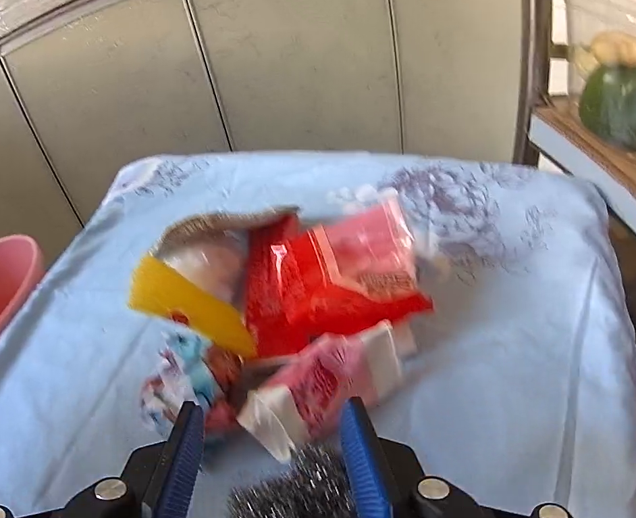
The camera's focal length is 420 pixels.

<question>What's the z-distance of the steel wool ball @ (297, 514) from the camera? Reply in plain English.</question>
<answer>Maybe 159 mm.</answer>
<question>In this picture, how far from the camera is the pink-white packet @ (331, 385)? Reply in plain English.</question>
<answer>About 207 mm from the camera.</answer>
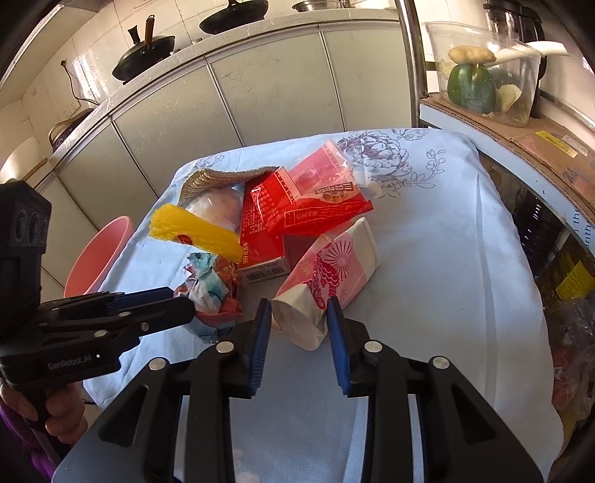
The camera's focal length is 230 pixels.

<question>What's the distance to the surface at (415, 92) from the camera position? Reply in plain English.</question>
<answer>Estimated at 329 mm.</answer>
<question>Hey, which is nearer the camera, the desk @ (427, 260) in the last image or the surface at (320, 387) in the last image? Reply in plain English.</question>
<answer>It looks like the surface at (320, 387) in the last image is nearer.</answer>
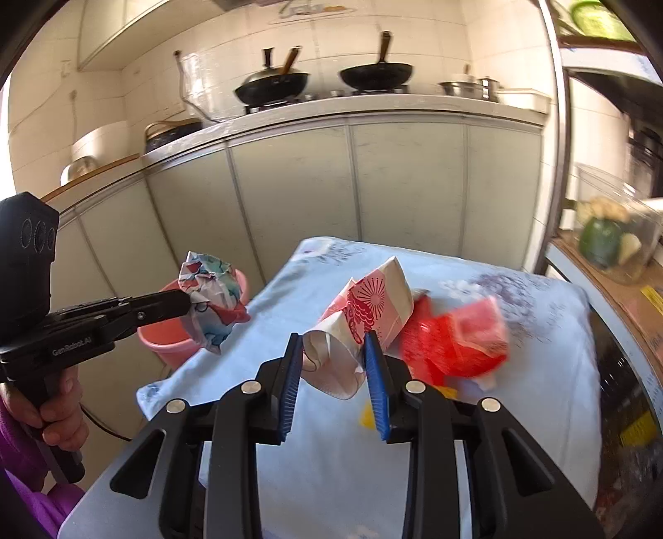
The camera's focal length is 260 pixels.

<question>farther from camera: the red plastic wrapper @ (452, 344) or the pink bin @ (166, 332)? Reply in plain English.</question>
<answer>The more distant is the pink bin.</answer>
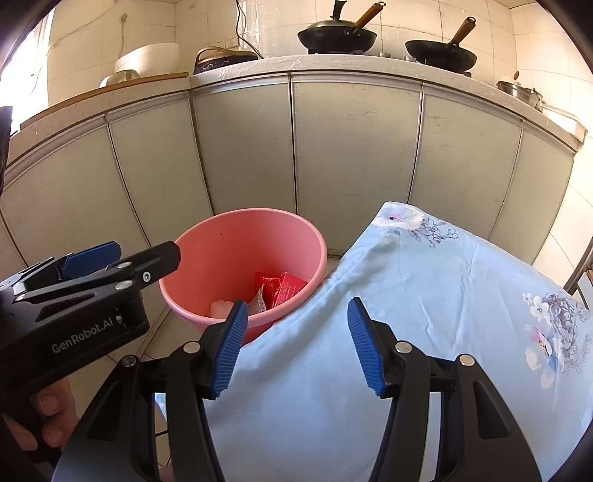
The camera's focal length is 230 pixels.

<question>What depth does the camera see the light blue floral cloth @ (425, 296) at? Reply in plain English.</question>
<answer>The camera is 229 mm from the light blue floral cloth @ (425, 296).</answer>
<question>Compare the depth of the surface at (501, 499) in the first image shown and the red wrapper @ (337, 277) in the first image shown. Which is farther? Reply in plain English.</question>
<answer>Looks like the red wrapper @ (337, 277) in the first image shown.</answer>
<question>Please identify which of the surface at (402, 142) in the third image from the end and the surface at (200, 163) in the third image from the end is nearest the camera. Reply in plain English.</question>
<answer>Closer: the surface at (402, 142) in the third image from the end</answer>
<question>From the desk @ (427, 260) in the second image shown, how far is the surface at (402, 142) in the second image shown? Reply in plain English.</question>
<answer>Approximately 191 mm.</answer>
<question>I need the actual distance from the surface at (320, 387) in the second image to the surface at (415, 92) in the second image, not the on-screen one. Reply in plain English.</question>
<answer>~487 mm</answer>
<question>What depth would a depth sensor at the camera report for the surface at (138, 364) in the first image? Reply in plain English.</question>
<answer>Maybe 269 mm.</answer>
